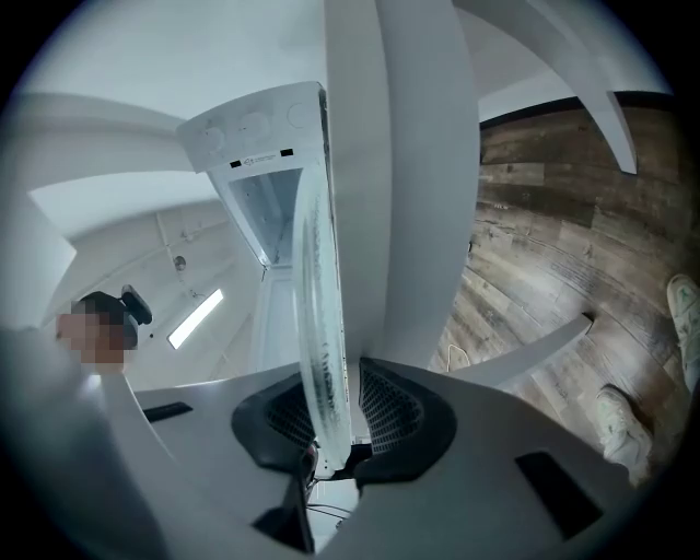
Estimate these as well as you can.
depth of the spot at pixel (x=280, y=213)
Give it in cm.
Roughly 56.7 cm.
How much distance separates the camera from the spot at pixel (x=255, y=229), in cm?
Roughly 38.7 cm.
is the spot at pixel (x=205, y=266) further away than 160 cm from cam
Yep.
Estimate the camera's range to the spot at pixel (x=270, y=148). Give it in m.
Roughly 0.215 m.
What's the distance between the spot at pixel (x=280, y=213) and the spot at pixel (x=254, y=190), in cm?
Roughly 20.3 cm.
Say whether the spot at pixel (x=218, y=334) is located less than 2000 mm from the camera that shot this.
Nope.
